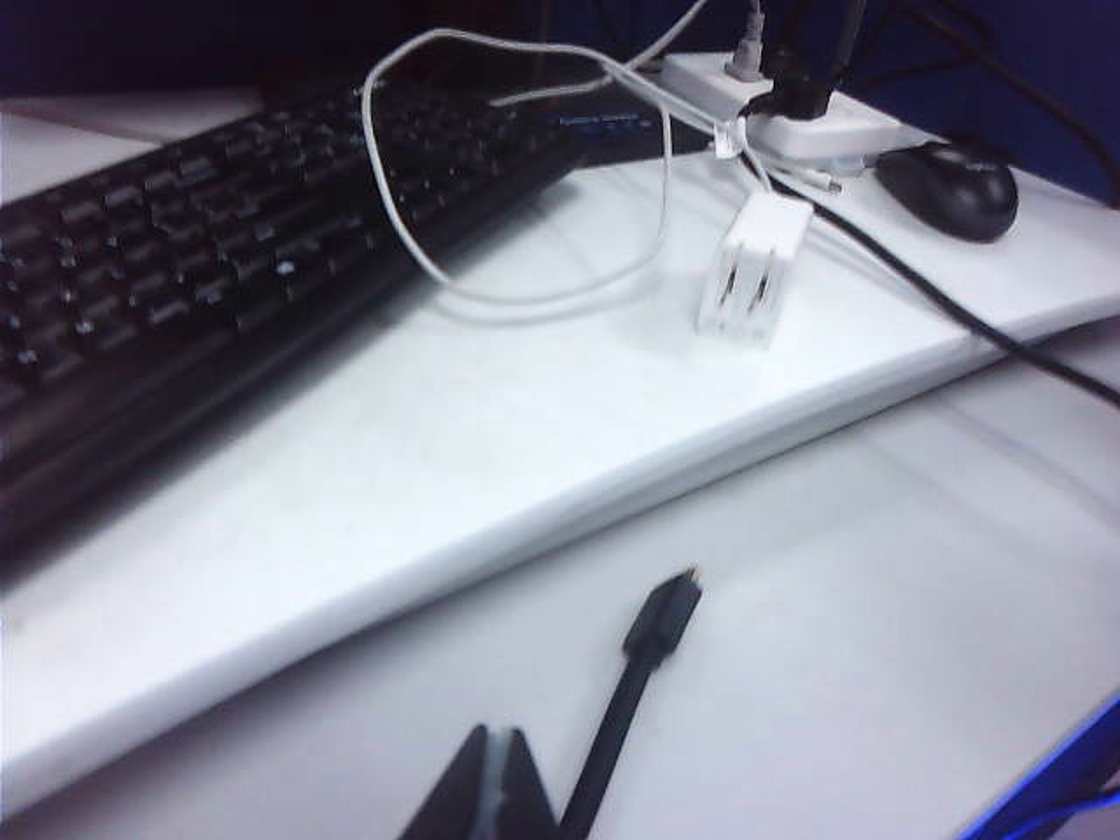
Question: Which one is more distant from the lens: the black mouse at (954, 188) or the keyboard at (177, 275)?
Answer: The black mouse is more distant.

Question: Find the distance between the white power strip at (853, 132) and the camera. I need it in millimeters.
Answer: 512 mm or so.

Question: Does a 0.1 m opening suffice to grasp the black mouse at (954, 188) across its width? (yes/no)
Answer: yes

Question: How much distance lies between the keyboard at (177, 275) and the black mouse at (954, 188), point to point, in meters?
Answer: Around 0.392 m.

